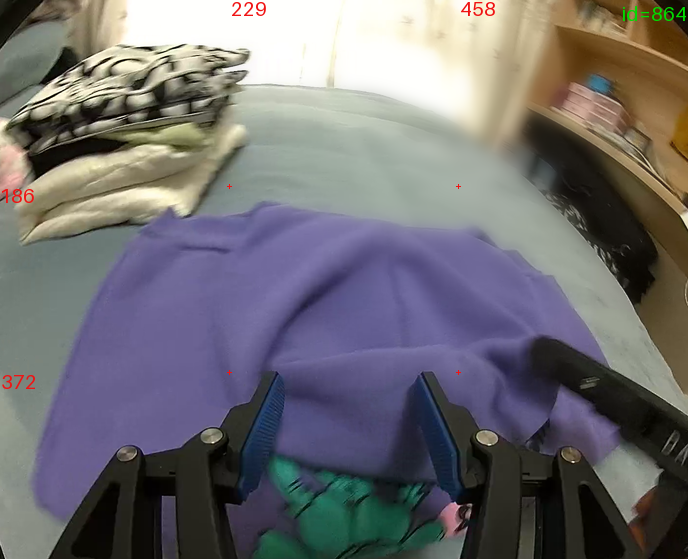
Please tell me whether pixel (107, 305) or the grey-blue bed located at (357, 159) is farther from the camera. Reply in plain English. Between pixel (107, 305) and the grey-blue bed located at (357, 159), the one lying at greater depth is the grey-blue bed located at (357, 159).
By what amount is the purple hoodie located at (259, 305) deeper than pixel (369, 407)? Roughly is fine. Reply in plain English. The purple hoodie located at (259, 305) is farther from the camera than pixel (369, 407) by 0.04 m.
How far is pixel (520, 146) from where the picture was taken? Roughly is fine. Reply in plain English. Pixel (520, 146) appears at a camera distance of 1.07 m.
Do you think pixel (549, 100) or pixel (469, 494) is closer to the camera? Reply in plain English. Between pixel (549, 100) and pixel (469, 494), the one more in the foreground is pixel (469, 494).
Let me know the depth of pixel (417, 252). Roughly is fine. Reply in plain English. From where the picture was taken, pixel (417, 252) is about 0.21 m away.
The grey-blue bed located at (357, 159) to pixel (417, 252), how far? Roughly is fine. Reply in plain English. distance from the grey-blue bed located at (357, 159) to pixel (417, 252) is roughly 0.36 m
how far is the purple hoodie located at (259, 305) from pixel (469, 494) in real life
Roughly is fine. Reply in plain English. distance from pixel (469, 494) to the purple hoodie located at (259, 305) is roughly 0.15 m
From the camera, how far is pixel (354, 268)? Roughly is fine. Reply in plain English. The camera sees pixel (354, 268) at a depth of 0.20 m.
